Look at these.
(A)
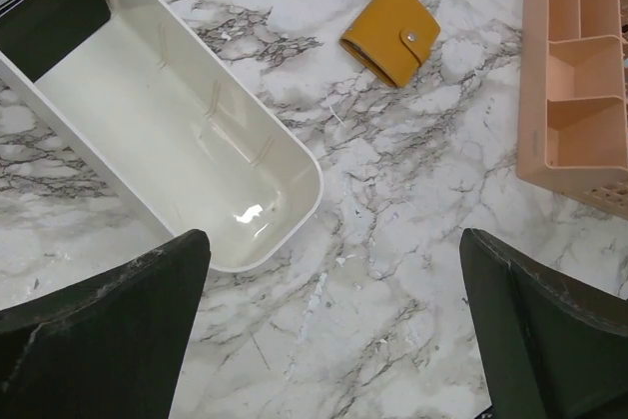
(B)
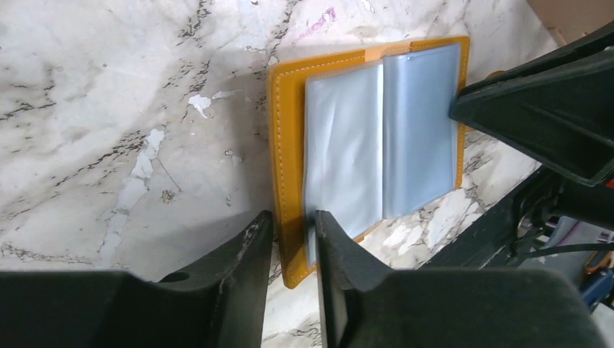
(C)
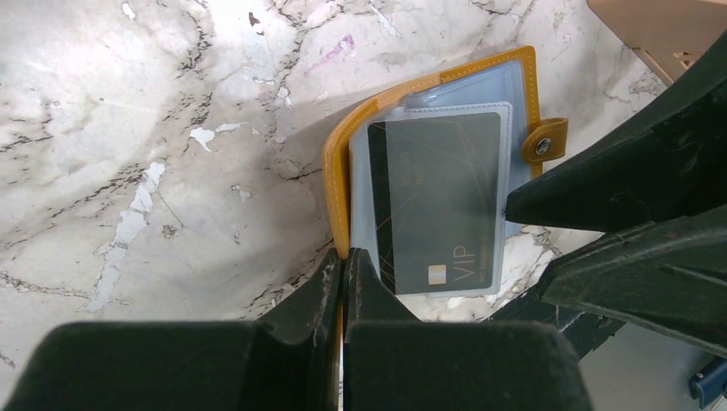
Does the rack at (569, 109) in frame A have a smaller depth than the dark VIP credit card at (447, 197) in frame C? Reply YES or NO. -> NO
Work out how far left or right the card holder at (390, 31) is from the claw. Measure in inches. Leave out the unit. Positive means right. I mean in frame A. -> 1.7
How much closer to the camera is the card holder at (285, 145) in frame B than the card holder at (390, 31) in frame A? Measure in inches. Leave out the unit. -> 12.3
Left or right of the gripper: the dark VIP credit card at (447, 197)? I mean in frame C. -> right
